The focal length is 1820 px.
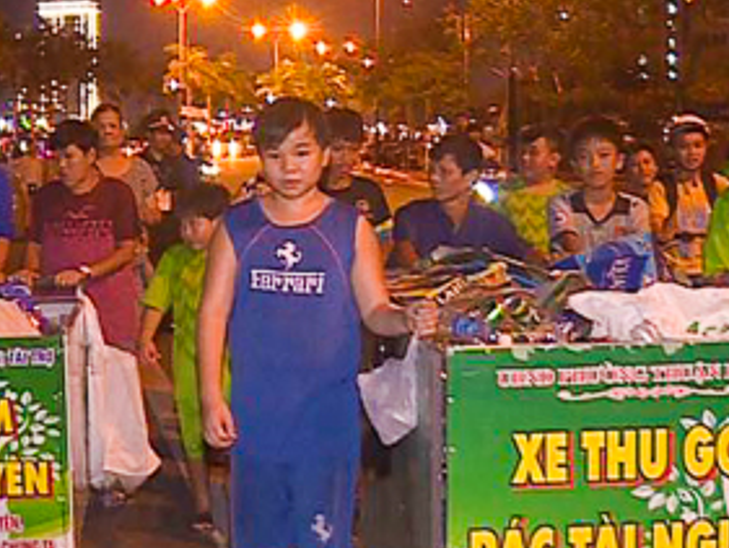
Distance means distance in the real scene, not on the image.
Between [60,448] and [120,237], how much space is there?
8.99 ft

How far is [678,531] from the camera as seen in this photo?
5.53 m

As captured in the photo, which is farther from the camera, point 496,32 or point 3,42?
point 3,42

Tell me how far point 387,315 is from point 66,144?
4134 millimetres

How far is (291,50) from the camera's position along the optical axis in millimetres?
72892

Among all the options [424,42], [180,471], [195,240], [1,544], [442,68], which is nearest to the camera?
[1,544]

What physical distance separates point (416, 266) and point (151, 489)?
2.93m

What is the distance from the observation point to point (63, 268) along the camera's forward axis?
9.39 meters

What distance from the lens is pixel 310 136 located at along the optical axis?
5.76m

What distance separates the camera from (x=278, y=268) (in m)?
5.75

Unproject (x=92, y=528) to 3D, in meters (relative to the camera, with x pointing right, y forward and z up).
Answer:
(-1.33, 8.83, -1.24)

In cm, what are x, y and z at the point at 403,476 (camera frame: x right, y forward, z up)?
(13, 599, -66)

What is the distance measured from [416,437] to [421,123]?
71075 millimetres

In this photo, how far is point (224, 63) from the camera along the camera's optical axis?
66.6 meters

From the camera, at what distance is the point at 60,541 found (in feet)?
22.4

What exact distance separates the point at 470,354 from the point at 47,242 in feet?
15.0

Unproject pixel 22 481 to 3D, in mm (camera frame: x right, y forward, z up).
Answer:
(-1284, 6759, -781)

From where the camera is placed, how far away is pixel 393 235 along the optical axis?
8.86 metres

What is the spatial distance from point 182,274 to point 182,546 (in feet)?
4.16

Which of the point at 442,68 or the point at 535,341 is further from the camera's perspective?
the point at 442,68

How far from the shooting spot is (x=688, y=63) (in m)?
36.4

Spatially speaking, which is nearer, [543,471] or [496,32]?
[543,471]

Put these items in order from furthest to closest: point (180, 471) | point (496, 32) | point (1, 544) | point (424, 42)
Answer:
point (424, 42)
point (496, 32)
point (180, 471)
point (1, 544)
